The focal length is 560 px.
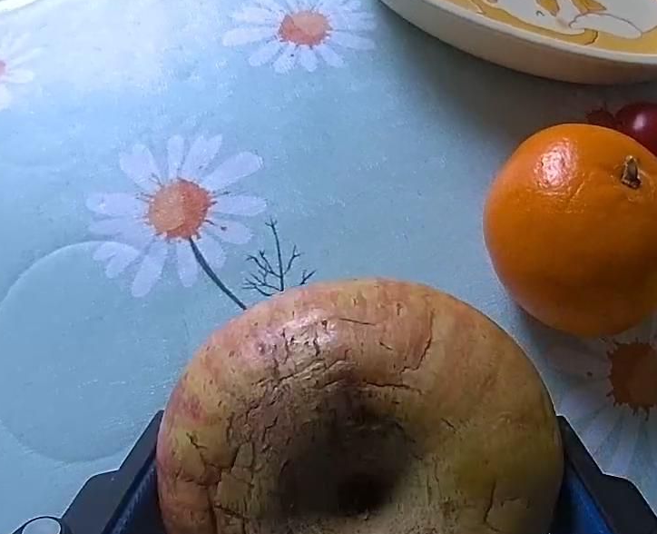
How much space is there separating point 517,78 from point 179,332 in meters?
0.16

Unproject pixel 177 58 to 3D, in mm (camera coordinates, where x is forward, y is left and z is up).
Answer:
(208, 61, 83)

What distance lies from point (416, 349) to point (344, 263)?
0.286ft

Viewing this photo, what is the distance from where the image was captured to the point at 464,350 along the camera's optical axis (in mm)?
83

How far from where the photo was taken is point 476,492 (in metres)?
0.08

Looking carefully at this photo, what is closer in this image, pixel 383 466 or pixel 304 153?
pixel 383 466

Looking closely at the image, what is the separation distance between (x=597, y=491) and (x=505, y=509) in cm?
1.9

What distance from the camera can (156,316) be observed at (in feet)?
0.52

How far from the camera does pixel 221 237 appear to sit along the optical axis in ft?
0.56

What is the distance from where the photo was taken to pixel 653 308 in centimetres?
13.2

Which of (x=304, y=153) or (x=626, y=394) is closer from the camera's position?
(x=626, y=394)

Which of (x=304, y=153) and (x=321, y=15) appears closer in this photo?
(x=304, y=153)

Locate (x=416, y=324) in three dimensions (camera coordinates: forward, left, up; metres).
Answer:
(0.084, -0.013, -0.009)

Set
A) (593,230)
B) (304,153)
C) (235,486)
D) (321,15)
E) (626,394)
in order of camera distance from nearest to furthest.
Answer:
(235,486) → (593,230) → (626,394) → (304,153) → (321,15)

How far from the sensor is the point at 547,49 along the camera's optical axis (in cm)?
16.5

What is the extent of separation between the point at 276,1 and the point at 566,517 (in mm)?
222

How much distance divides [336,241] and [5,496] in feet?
0.42

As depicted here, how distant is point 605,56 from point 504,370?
133 mm

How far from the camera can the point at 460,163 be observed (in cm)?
18.5

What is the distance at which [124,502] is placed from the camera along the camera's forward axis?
83 millimetres

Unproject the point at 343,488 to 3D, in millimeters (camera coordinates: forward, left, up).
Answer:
(80, -2, -34)

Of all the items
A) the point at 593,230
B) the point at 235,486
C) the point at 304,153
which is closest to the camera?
the point at 235,486

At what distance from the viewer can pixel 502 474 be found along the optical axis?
0.08 m
